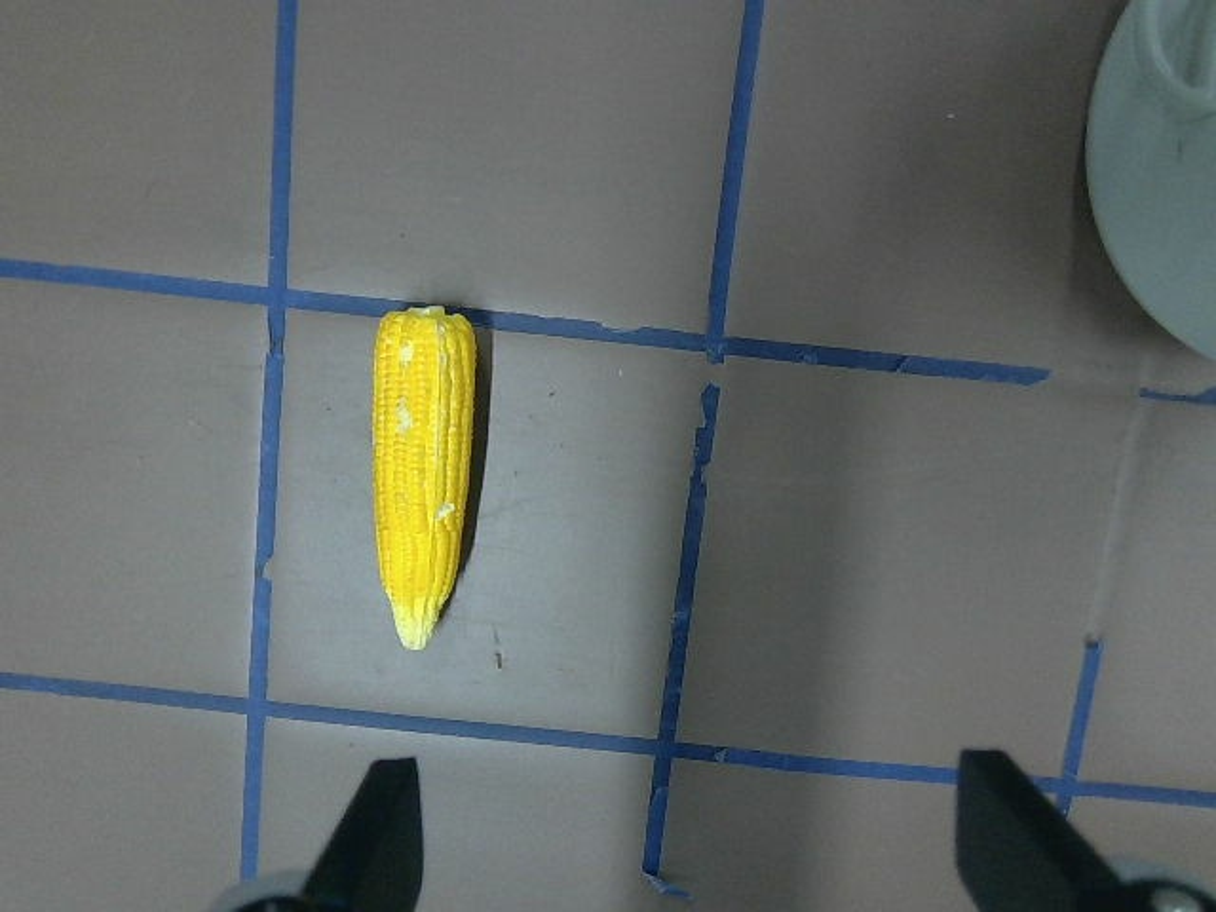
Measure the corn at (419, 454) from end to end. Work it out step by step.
Real span ≈ 18.8 cm
Edges: (410, 648), (427, 309)
Span in pixels = √((427 - 410)² + (648 - 309)²) = 339 px
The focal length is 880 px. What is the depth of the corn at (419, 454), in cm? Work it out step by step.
Depth = focal length × real span / span in pixels = 880 × 18.8 / 339 = 48.8 cm
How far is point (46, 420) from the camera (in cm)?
48.8
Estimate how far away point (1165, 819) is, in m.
0.525
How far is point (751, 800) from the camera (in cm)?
52.4
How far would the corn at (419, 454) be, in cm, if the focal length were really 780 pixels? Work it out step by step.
Depth = focal length × real span / span in pixels = 780 × 18.8 / 339 = 43.3 cm
